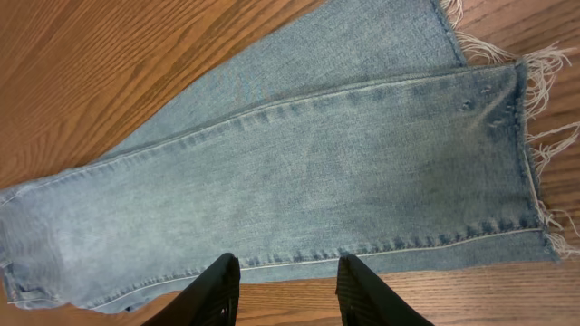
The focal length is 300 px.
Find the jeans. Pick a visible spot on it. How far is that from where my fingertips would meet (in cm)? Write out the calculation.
Where the fingertips would meet: at (286, 269), depth: about 9.5 cm
Jeans: at (337, 148), depth: about 22.2 cm
Forward = object depth - fingertip depth = 22.2 - 9.5 = 12.7 cm
Right of the fingertips: about 3.8 cm
Down from the fingertips: about -4.4 cm
Total distance = sqrt(forward^2 + right^2 + down^2) = sqrt(12.7^2 + 3.8^2 + (-4.4)^2) = 14.0 cm
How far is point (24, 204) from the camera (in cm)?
51.8
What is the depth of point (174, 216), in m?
0.34
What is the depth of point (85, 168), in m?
0.39
